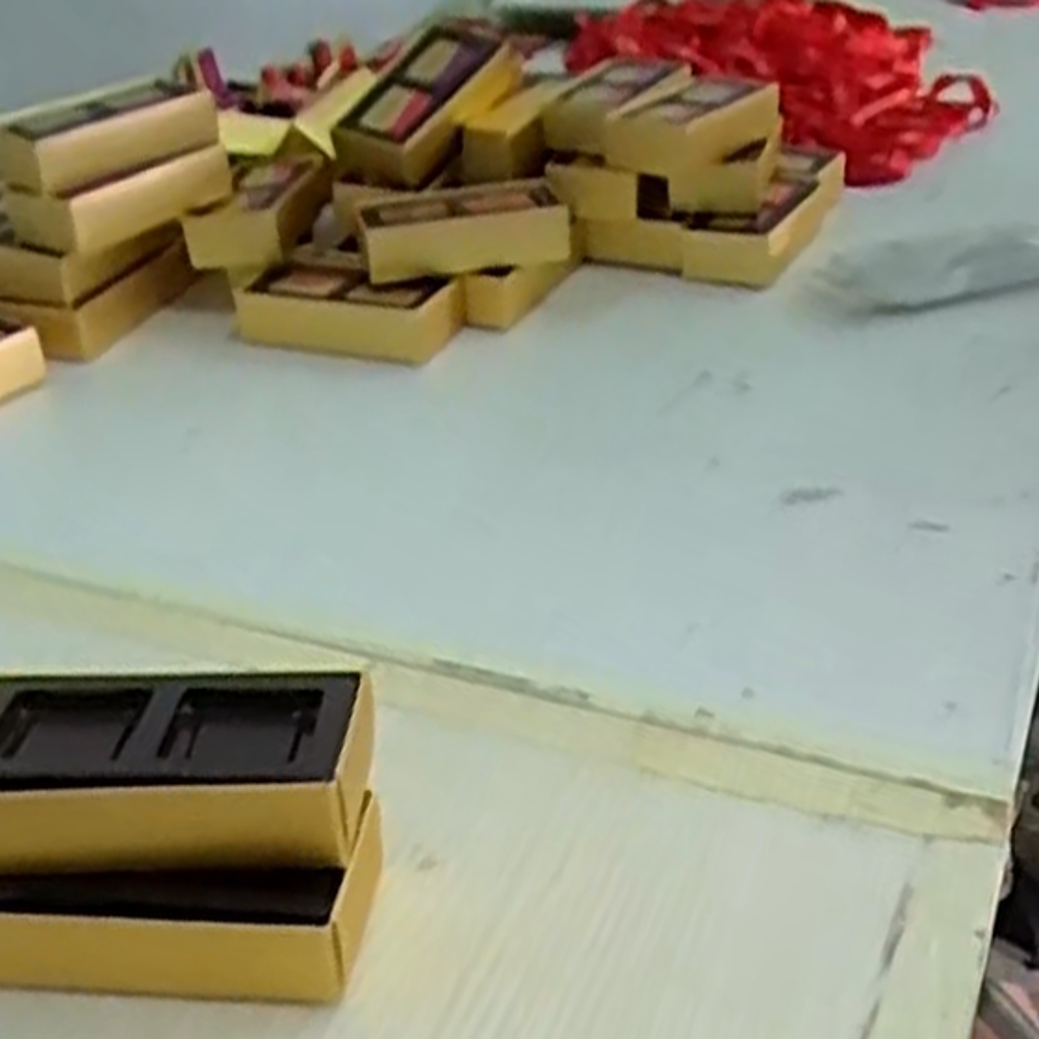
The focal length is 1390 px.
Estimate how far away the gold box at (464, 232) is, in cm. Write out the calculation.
Edges: (361, 244), (570, 217)
Physical span ≈ 11.9 cm
Span in the image = sqrt((570 - 361)^2 + (244 - 217)^2) = 211 px
Distance = focal length * physical span / span in the image = 1390 * 11.9 / 211 = 78.4 cm
